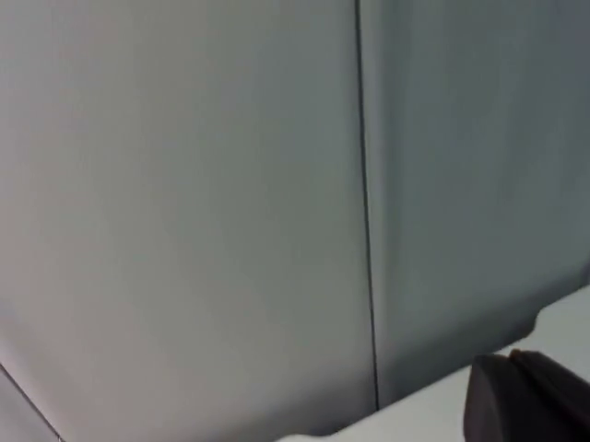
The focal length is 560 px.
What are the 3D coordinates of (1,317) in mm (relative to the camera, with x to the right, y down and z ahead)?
(-267, 77, 512)

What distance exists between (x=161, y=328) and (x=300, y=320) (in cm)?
16.7

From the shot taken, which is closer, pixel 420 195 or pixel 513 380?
pixel 513 380

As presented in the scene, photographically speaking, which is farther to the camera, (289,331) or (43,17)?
(289,331)

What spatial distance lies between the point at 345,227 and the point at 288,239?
0.220 ft

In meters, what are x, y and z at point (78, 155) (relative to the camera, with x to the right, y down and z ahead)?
(-0.176, -0.061, 0.457)

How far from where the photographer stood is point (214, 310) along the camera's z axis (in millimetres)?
611

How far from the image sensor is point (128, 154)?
1.550ft

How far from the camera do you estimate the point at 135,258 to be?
53.3cm

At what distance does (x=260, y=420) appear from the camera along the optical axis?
2.517ft

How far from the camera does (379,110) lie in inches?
21.45

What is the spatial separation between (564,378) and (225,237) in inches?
18.57

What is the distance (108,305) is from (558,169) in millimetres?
550

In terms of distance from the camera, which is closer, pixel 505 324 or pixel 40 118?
pixel 40 118

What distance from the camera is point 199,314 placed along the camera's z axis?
606mm

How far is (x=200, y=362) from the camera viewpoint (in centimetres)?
65.1

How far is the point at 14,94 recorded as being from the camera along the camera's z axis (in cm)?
41.5

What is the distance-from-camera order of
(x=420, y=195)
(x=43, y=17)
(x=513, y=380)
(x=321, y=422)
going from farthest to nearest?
(x=321, y=422) > (x=420, y=195) > (x=43, y=17) > (x=513, y=380)

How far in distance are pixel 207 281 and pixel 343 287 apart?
17.3 cm

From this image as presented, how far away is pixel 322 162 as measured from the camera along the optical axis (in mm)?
554

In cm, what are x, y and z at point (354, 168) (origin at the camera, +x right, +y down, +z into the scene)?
(5.7, -6.3, 57.4)

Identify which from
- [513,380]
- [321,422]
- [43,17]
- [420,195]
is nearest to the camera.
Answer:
[513,380]

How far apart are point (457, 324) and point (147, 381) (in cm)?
44.3
